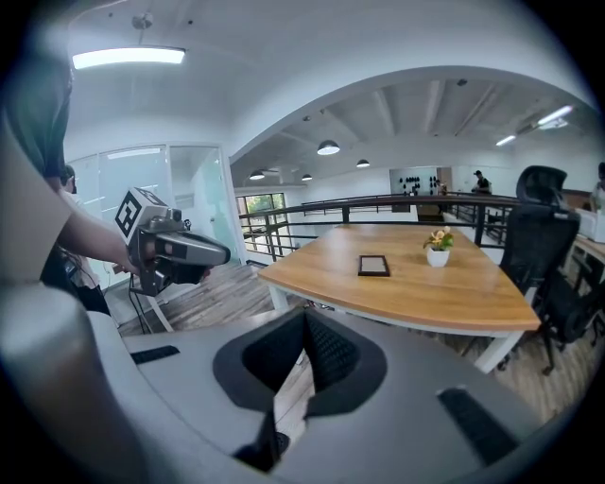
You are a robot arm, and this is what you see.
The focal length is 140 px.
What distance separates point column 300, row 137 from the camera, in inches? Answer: It's 153.1 in away.
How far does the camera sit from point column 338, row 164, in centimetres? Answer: The camera is 554.4 cm from point column 338, row 164.
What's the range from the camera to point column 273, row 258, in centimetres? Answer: 250.5 cm.
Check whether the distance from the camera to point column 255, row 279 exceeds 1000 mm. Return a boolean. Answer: True
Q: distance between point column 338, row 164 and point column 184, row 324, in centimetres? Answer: Close to 663.2 cm.
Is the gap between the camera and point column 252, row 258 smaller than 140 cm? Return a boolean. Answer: False
